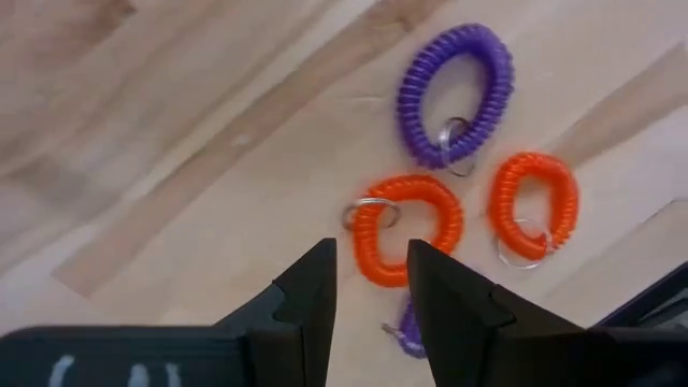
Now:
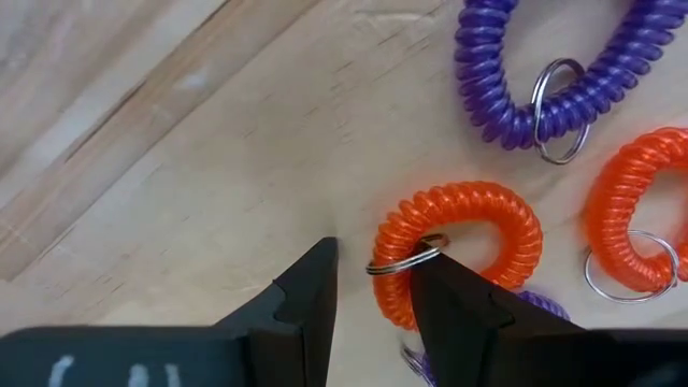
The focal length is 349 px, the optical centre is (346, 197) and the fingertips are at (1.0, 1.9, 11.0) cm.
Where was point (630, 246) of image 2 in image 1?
[518, 229]
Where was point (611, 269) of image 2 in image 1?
[511, 245]
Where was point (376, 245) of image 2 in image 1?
[360, 232]
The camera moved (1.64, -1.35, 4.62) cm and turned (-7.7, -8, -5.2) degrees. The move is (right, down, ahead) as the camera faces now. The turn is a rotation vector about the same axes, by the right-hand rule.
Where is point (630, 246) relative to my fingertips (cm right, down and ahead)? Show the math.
In image 1: (518, 229)
Lens distortion: small
Corrected for the turn = (518, 229) rotated by (7.7, 8, 5.2) degrees = (580, 202)
Disparity in x = 580 - 630 = -50 px
Pixels from centre = 580 - 346 = 234 px
Depth = (focal length · move right - pixels from centre · move ahead) / disparity = (349 · 1.64 - 234 · 4.62) / (-50) = (572.36 - 1081.08) / (-50) = -508.72 / (-50) = 10.2 cm
Right of the camera = (x - centre x) · depth / focal length = (630 - 346) · 10.2 / 349 = 8.3 cm
Down from the camera = (y - centre y) · depth / focal length = (246 - 197) · 10.2 / 349 = 1.4 cm
From the fingertips = (right, down, depth) - fingertips = (8.3, 1.4, 10.2) - (1.0, 1.9, 11.0) = (7.3, -0.5, -0.8) cm
Between the fingers? no
